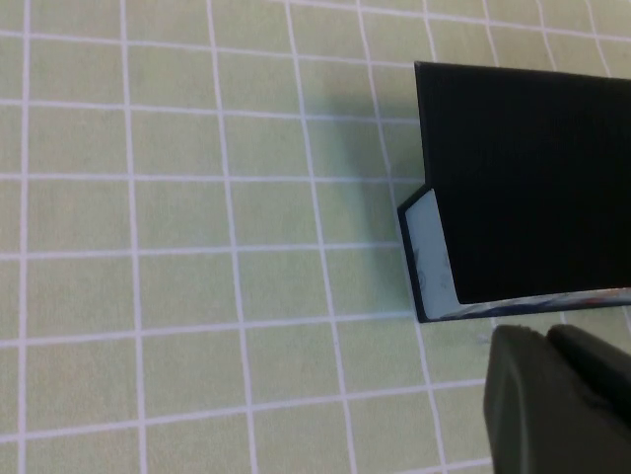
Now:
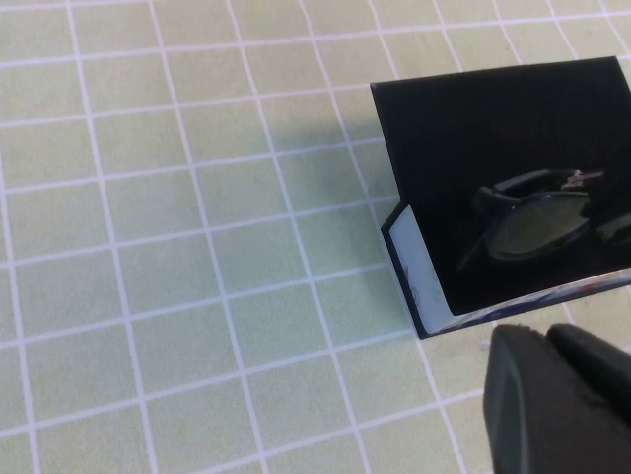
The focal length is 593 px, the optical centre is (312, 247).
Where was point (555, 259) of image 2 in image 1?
[565, 266]
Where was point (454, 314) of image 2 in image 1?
[460, 302]
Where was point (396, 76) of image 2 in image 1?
[436, 61]
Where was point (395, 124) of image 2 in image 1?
[433, 106]
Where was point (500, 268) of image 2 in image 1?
[511, 265]
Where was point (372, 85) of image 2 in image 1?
[416, 63]
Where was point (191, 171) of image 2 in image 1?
[219, 117]
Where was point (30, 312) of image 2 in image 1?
[37, 228]
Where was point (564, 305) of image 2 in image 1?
[561, 314]
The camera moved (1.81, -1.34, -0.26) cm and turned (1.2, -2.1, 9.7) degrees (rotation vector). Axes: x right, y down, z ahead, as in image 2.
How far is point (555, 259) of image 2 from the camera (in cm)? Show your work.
In image 1: (565, 266)
Lens distortion: small
With the camera's turn undone = (565, 266) rotated by (-1.2, 2.1, -9.7) degrees = (592, 233)
Parallax in x = 592 - 555 = 37 px
Pixels from centre = 592 - 312 = 280 px
Depth = (focal length * move right - pixels from centre * move ahead) / parallax = (593 * 1.81 - 280 * (-0.26)) / 37 = (1073.33 - (-72.8)) / 37 = 1146.13 / 37 = 31.0 cm
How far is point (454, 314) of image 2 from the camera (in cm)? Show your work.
In image 1: (460, 302)
Lens distortion: small
With the camera's turn undone = (460, 302) rotated by (-1.2, 2.1, -9.7) degrees = (492, 287)
Parallax in x = 492 - 454 = 38 px
Pixels from centre = 492 - 312 = 180 px
Depth = (focal length * move right - pixels from centre * move ahead) / parallax = (593 * 1.81 - 180 * (-0.26)) / 38 = (1073.33 - (-46.8)) / 38 = 1120.13 / 38 = 29.5 cm
